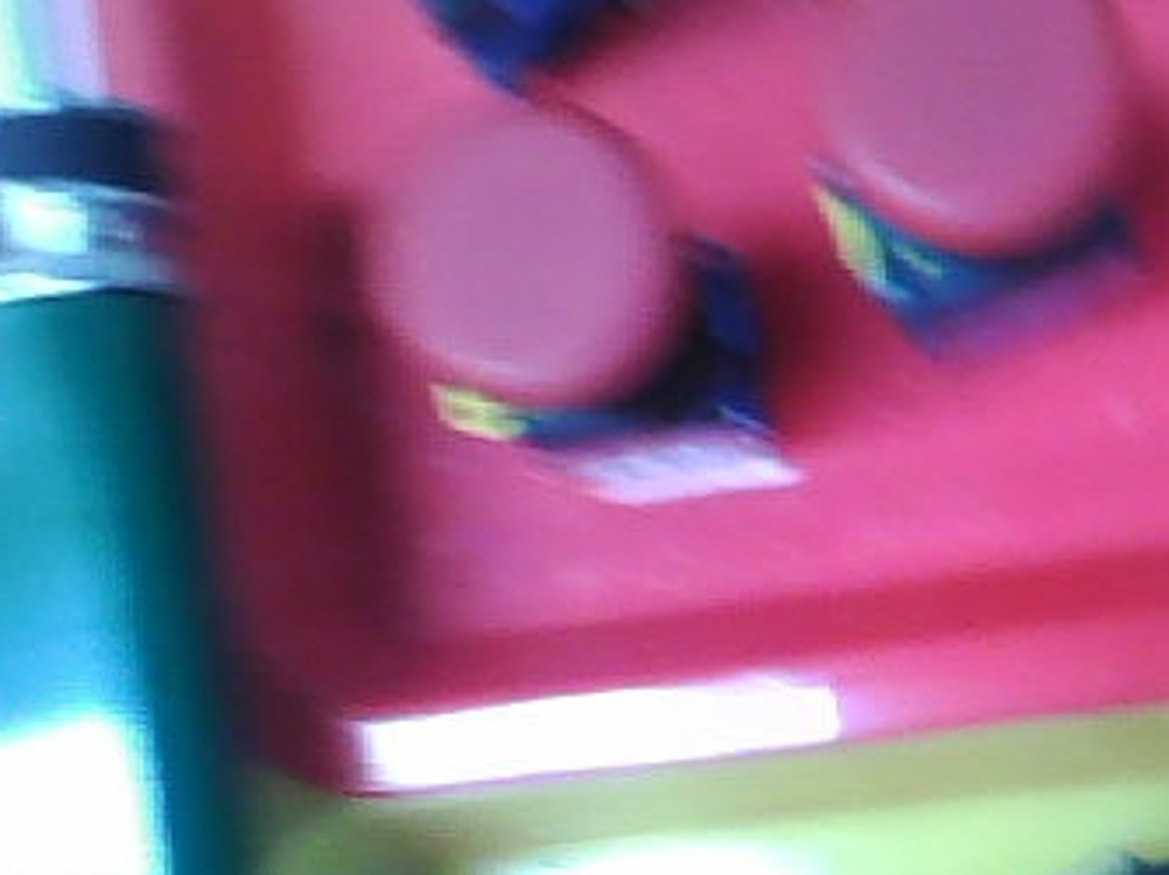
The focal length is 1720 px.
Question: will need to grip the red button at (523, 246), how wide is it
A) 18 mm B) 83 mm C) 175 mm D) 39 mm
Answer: D

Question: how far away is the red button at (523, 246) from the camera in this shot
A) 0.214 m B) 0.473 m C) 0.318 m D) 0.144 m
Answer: A

